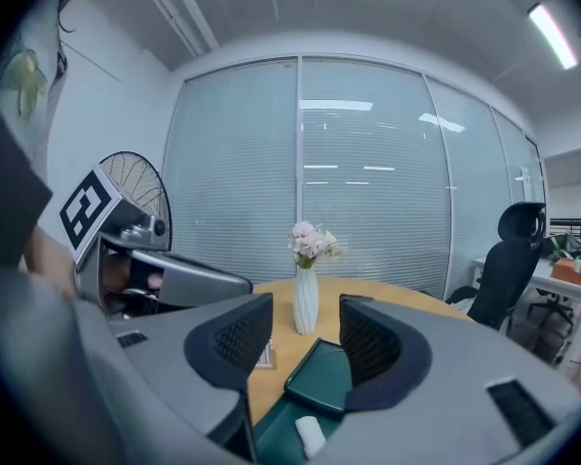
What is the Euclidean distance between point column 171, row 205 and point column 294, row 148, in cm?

about 99.9 cm

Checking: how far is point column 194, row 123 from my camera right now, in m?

about 0.938 m

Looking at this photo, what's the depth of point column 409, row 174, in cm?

about 79.6 cm

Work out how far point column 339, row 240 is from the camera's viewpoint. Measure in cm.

about 89.5 cm

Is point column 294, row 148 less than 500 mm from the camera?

no

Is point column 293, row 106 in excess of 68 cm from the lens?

yes

